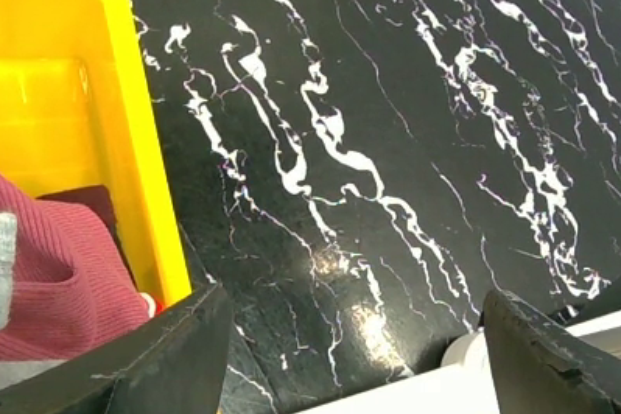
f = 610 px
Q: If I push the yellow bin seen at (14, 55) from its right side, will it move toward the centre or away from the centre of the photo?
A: away from the centre
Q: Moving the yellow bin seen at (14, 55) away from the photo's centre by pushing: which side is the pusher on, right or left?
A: right
